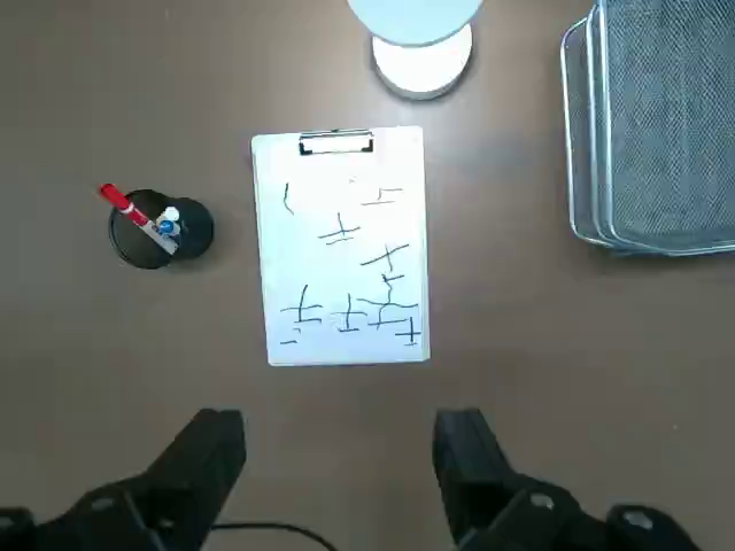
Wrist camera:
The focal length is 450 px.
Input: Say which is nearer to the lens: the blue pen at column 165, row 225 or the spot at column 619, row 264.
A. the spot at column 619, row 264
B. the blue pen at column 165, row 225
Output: B.
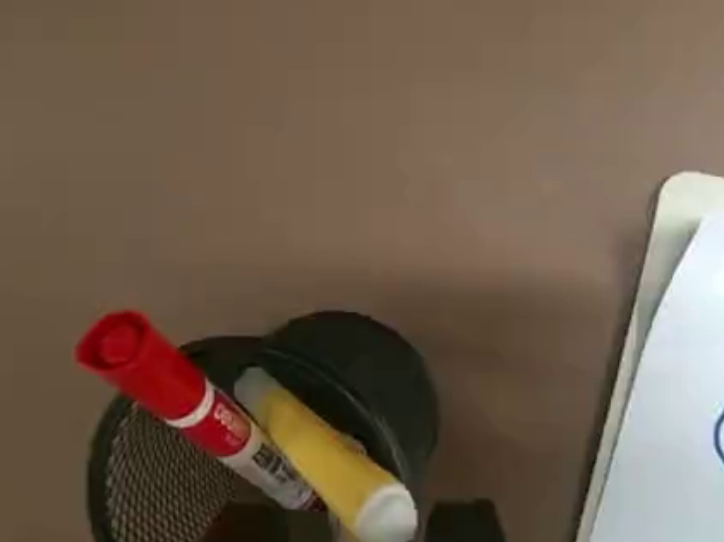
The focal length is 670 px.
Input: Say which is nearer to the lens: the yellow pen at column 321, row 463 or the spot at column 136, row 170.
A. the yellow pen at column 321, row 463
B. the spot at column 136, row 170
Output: A.
